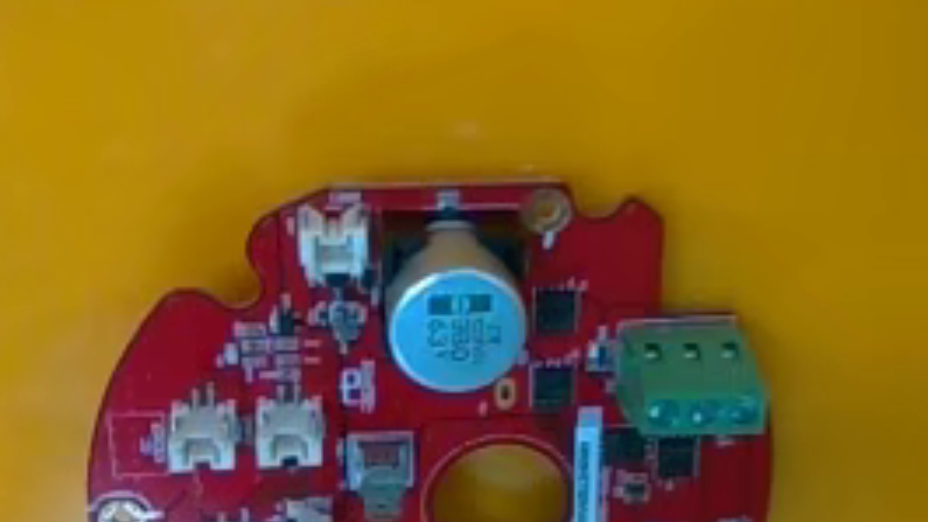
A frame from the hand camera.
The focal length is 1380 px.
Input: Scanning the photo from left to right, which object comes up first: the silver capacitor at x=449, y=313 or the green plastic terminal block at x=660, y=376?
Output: The silver capacitor.
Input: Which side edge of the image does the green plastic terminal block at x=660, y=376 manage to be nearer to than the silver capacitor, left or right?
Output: Right.
